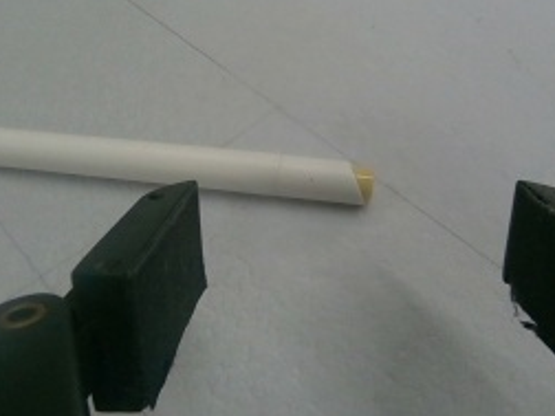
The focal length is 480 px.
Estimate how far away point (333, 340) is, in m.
0.127
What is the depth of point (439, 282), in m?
0.137
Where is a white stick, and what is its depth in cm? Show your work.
Location: (258, 172)
Endpoints: (137, 179), (141, 142)
Size in pixels = √((141 − 137)² + (179 − 142)²) = 37 px
Real size ≈ 1.2 cm
Distance from the camera = focal length × real size / size in pixels = 480 × 1.2 / 37 = 15.6 cm
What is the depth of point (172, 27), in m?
0.201
